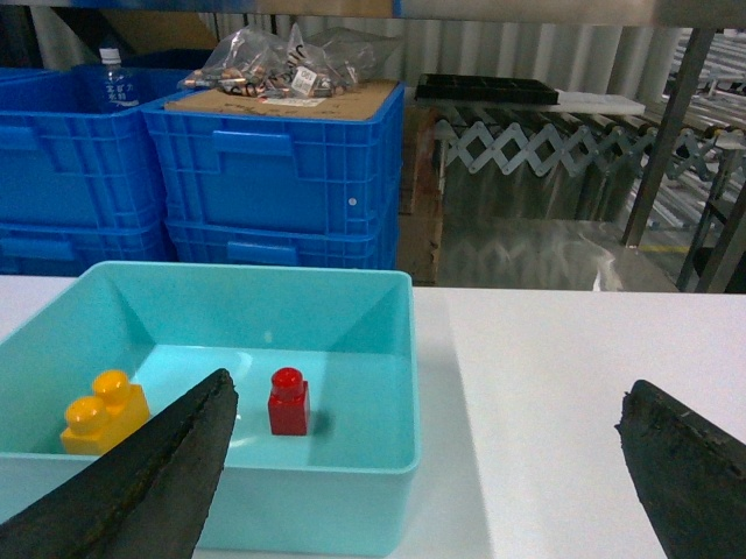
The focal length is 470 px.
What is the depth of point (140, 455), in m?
0.07
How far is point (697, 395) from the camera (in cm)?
48.0
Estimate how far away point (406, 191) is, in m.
1.03
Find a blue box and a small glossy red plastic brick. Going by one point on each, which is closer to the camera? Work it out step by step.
Blue box: at (164, 328), depth ≈ 49.5 cm
Small glossy red plastic brick: at (288, 396), depth ≈ 38.4 cm
Depths: 38.4 < 49.5
Closer to the camera: small glossy red plastic brick
